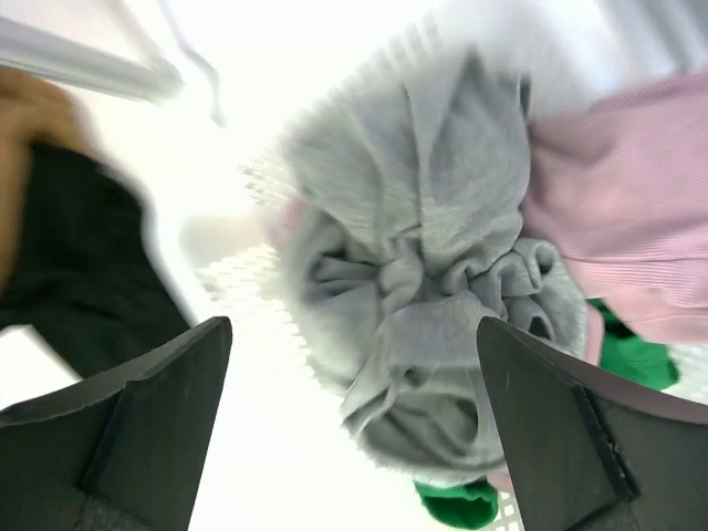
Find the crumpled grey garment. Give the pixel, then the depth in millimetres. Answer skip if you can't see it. (443,277), 225 millimeters
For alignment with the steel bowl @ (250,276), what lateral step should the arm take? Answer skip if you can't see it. skip
